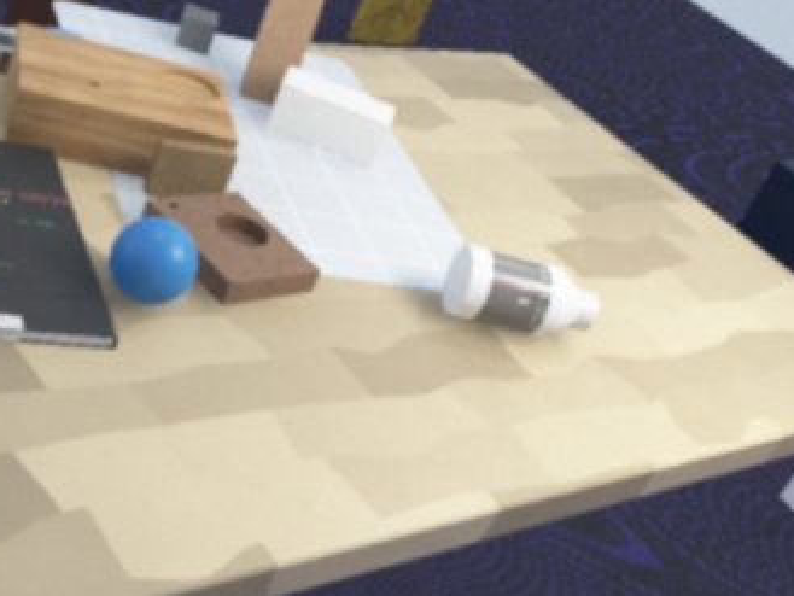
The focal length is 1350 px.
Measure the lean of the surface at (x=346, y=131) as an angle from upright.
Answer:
0 degrees
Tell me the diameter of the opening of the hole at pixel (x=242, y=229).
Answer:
41 millimeters
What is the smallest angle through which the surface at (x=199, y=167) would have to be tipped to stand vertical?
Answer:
0 degrees
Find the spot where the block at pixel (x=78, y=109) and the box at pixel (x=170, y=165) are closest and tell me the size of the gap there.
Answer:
7 millimeters
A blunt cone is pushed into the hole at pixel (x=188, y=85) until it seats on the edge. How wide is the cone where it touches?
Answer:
51 millimeters
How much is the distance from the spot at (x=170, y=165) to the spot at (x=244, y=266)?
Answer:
114 millimeters
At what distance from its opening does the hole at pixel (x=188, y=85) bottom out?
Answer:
5 millimeters
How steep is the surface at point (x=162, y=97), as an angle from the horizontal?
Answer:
5 degrees
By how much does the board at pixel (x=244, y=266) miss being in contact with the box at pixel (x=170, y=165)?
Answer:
8 millimeters
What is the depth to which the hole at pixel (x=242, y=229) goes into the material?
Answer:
13 millimeters
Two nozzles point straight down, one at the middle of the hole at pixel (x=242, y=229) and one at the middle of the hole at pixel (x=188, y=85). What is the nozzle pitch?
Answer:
157 millimeters
